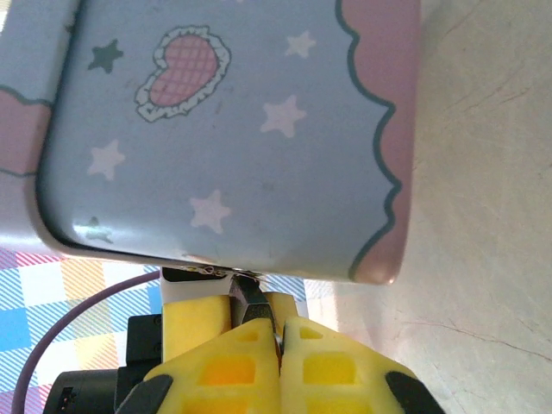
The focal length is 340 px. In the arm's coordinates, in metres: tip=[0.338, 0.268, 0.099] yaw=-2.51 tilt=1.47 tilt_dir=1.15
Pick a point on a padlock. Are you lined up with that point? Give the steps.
Padlock: at (246, 297)
Going straight down, the gripper lands: right of the image
Offset right in the image ≈ -0.017 m
Offset up in the image ≈ -0.015 m
Image right, in the arm's axes = (cos(yaw), sin(yaw)) = (cos(-2.51), sin(-2.51)) = (-0.807, -0.590)
Image up, in the arm's axes = (-sin(yaw), cos(yaw)) = (0.590, -0.807)
Move = offset right × image right + offset up × image up = -0.017 × (-0.807, -0.590) + (-0.015) × (0.590, -0.807) = (0.005, 0.022) m
New position = tip + move = (0.338, 0.268) + (0.005, 0.022) = (0.343, 0.290) m
Distance to move = √(0.005² + 0.022²) = 0.023 m
Lined up (within 0.02 m)? 0.023 ≥ 0.02, so no
